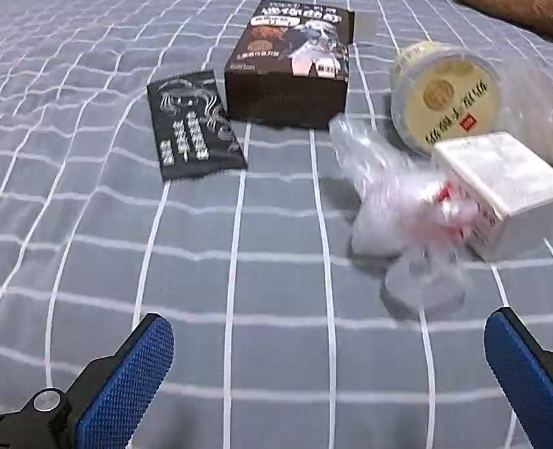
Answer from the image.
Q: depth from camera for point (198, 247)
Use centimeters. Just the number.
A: 21.9
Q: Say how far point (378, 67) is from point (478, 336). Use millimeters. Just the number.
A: 285
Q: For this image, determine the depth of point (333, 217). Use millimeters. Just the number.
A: 236
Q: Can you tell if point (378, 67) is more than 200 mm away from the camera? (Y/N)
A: Y
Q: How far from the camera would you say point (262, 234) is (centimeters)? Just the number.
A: 22.5
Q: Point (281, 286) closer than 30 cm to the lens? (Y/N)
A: Y
